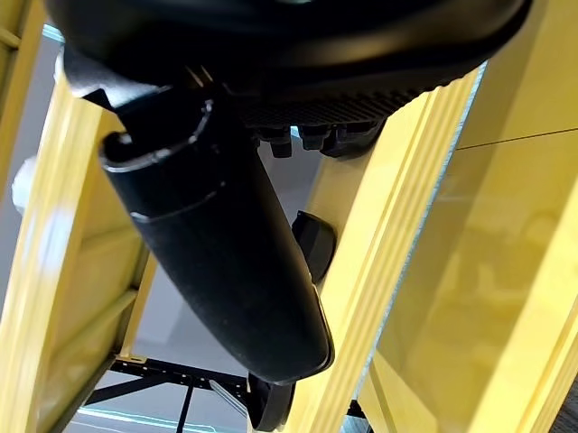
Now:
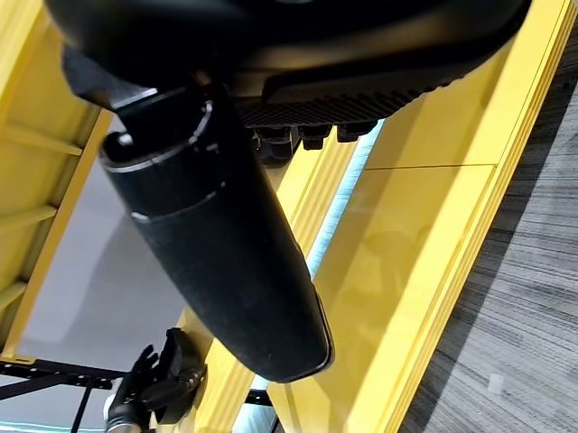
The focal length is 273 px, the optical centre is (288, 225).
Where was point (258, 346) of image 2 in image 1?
on the gripper
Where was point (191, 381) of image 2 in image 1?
[285, 388]
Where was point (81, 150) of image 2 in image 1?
hidden
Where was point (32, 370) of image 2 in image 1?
[144, 368]
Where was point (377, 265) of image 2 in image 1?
[487, 261]
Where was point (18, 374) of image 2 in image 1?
[133, 372]
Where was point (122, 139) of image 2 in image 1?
on the gripper
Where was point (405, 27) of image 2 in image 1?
on the gripper
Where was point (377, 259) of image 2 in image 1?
[486, 254]
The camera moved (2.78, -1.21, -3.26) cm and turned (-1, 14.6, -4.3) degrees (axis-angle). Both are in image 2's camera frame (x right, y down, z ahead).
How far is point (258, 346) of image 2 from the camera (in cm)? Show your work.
Same point in image 1: it moves with the camera, so can't triangulate
Estimated depth ~ 7.2 cm
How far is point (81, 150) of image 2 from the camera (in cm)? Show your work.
Same point in image 1: hidden, so can't triangulate
Estimated depth ~ 62.6 cm
